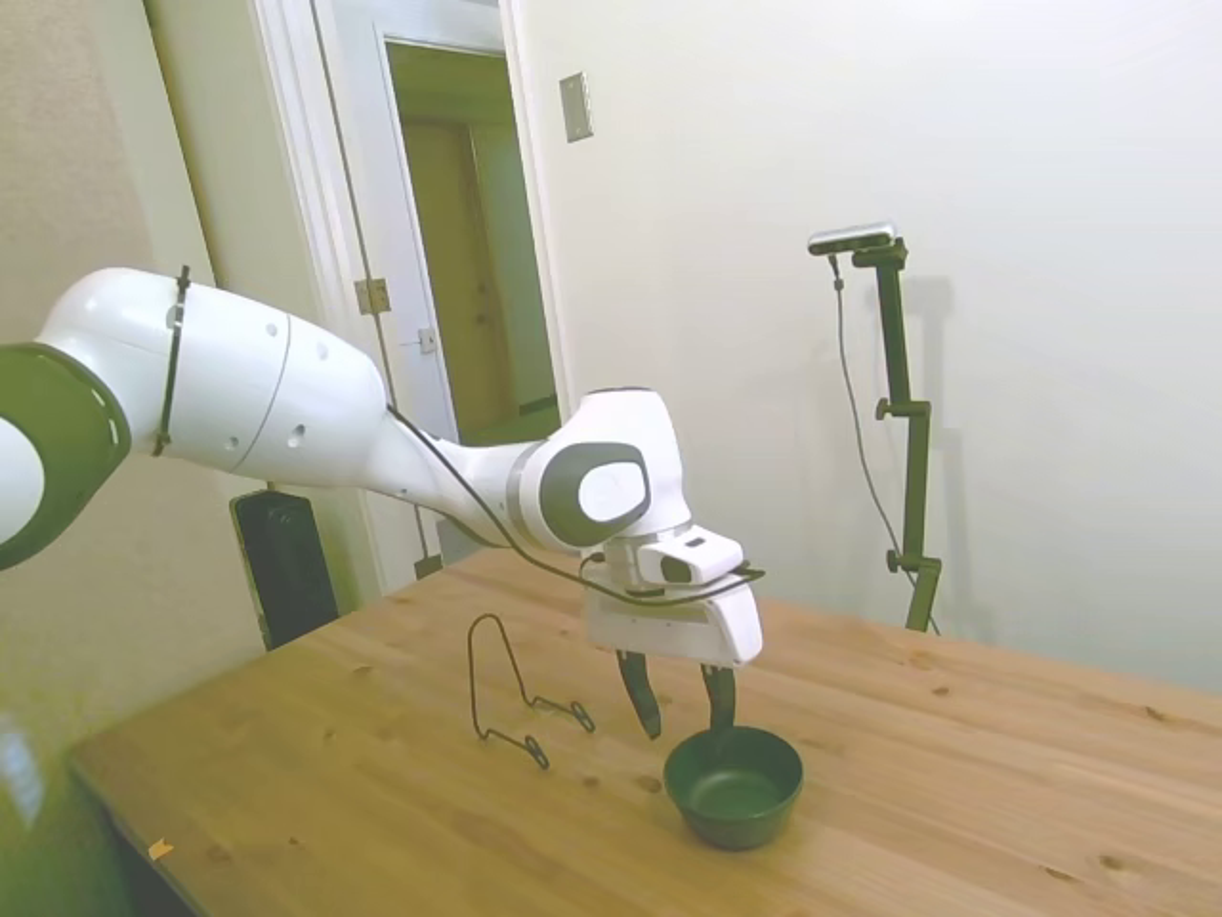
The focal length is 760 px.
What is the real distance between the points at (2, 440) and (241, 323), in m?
0.142
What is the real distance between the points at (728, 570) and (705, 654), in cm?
8.0
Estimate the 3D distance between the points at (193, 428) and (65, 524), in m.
0.088
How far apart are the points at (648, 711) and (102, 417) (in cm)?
54.9
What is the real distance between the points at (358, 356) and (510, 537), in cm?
22.7
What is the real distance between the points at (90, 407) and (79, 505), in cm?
4.8
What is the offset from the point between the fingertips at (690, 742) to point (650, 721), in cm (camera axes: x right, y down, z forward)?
-3.8, -1.3, 2.1
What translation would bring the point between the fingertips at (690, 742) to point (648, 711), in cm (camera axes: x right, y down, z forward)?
-4.0, -2.3, 2.0
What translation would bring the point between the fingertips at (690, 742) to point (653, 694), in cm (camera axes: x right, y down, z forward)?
-3.4, -3.8, 2.7
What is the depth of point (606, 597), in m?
0.753
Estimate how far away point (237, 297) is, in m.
0.463
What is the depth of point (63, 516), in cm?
36.1
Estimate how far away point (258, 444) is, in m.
0.456
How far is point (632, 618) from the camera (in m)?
0.729
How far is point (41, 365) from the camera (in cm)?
36.4
